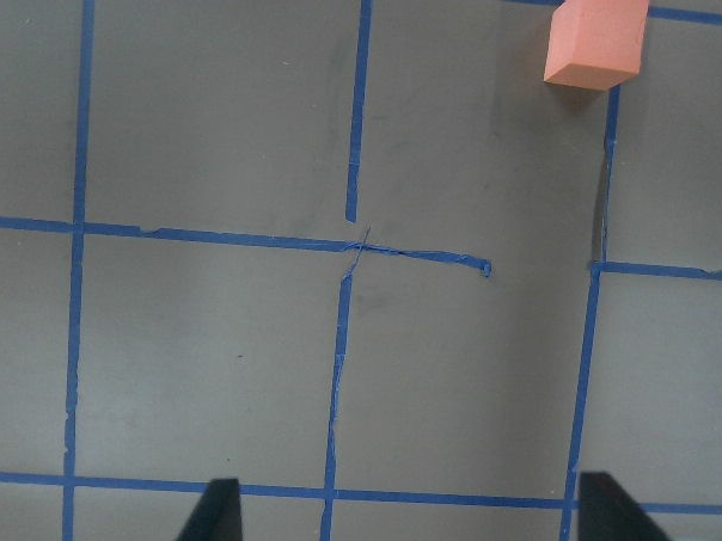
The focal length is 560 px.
- To line the hand up with the small orange matte foam cube at 597,35, how far left or right, and how far up or down in meters?
- Just 0.176 metres right and 0.234 metres up.
- Along the direction of approach, how far does the small orange matte foam cube at 597,35 lie ahead of the tips in meters?
- About 0.322 metres.
